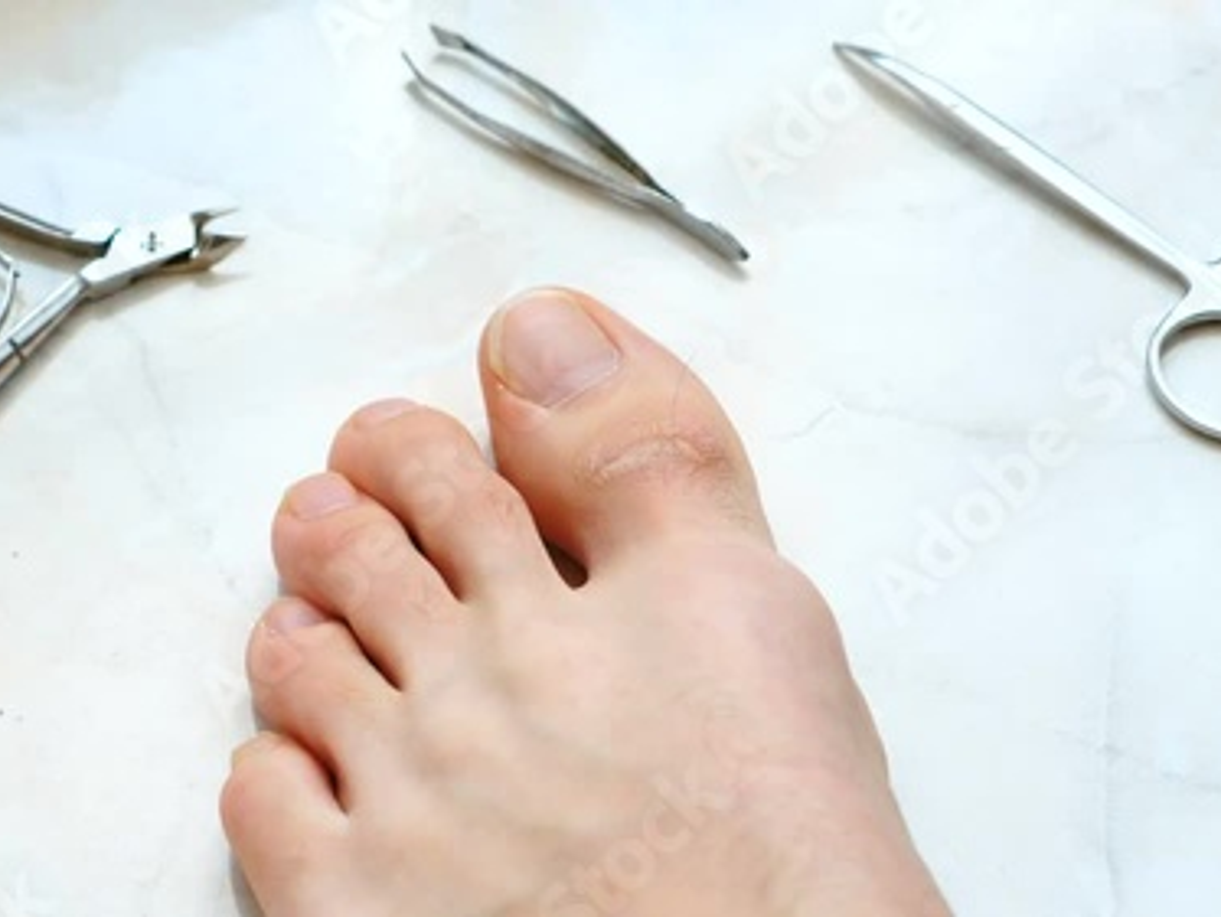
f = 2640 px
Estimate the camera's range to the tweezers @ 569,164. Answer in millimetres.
486 millimetres
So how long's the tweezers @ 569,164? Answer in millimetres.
73 millimetres
